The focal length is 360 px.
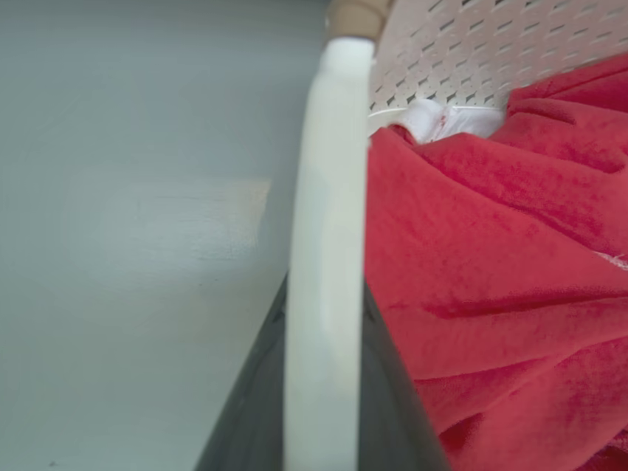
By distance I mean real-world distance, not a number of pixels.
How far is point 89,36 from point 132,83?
0.103ft

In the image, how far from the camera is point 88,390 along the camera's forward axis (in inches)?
7.64

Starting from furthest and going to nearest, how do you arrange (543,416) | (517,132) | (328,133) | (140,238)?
(140,238) → (517,132) → (543,416) → (328,133)

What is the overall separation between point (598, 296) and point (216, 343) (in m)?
0.189

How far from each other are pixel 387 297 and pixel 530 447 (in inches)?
3.06

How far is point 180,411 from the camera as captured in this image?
20.5cm

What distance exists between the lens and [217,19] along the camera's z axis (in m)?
0.208

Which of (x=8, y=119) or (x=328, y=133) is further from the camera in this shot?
(x=8, y=119)

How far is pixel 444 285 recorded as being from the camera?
0.142 meters

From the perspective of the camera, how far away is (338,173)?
0.065 meters

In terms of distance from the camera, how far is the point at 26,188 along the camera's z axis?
0.622 ft

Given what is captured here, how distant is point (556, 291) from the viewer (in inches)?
5.39

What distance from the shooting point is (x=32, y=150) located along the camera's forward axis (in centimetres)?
19.0

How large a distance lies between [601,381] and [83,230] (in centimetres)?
24.9

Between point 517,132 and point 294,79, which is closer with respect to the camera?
point 517,132

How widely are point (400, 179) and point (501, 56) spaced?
7.9cm

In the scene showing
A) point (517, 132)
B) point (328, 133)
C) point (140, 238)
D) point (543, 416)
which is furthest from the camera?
point (140, 238)

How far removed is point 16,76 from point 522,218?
0.256 metres

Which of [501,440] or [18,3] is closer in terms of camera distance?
[501,440]

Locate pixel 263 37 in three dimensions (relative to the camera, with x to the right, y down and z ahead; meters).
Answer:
(-0.029, -0.114, 0.213)

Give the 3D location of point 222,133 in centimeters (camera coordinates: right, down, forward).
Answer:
(-5.2, -5.8, 21.0)

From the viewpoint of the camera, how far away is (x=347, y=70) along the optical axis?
7.0cm

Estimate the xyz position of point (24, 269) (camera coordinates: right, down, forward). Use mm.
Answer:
(-154, 18, 188)
